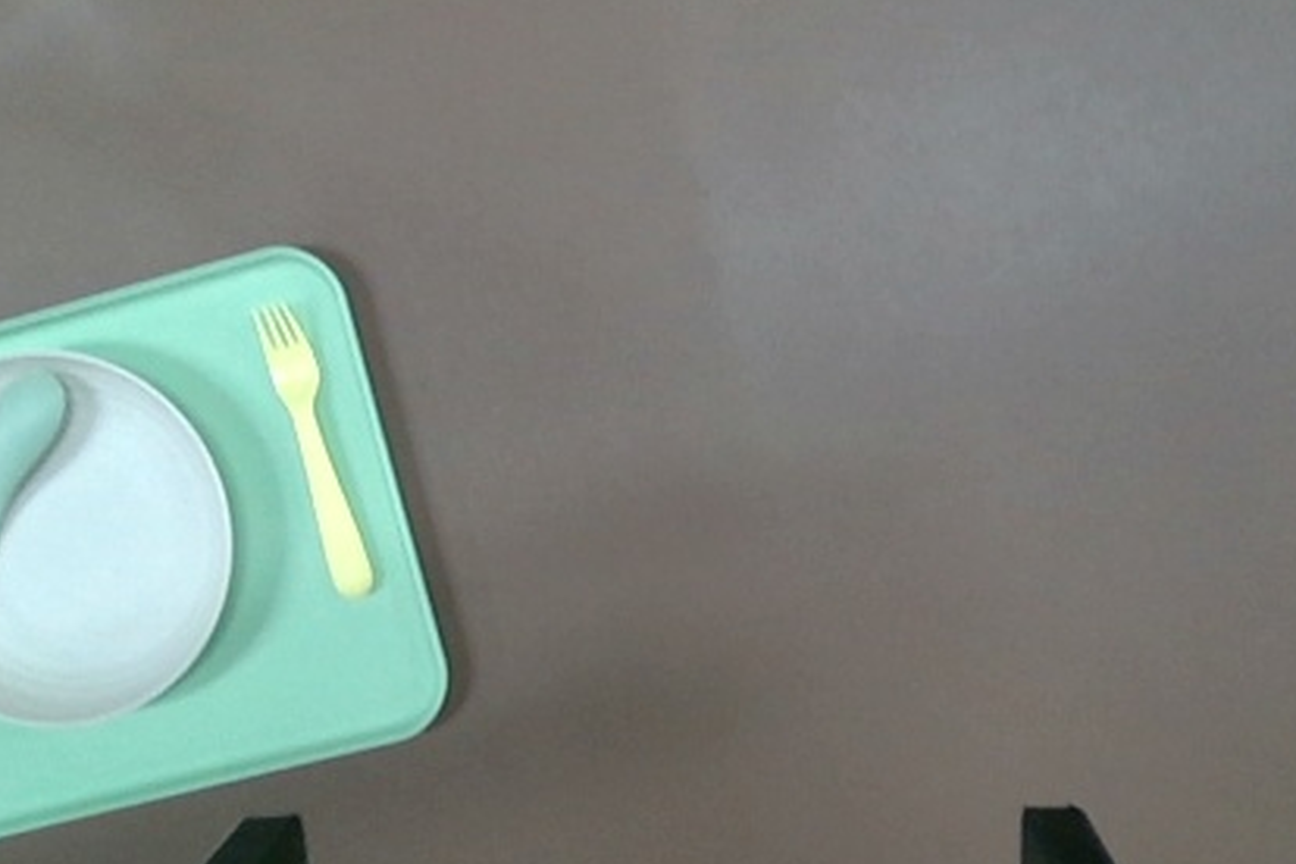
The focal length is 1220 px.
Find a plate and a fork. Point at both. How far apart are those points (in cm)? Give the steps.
Plate: pixel (95, 608), depth ≈ 64.6 cm
Fork: pixel (289, 358), depth ≈ 63.4 cm
Gap in the image plane ≈ 17.3 cm
Depth gap = 64.6 - 63.4 = 1.2 cm
Distance = sqrt(gap in the image plane^2 + depth gap^2) = sqrt(17.3^2 + 1.2^2) = 17.3 cm
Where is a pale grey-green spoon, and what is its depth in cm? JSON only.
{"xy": [26, 421], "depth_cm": 62.5}
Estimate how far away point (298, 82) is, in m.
0.633
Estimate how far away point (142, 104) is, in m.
0.638
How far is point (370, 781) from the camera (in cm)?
65.3
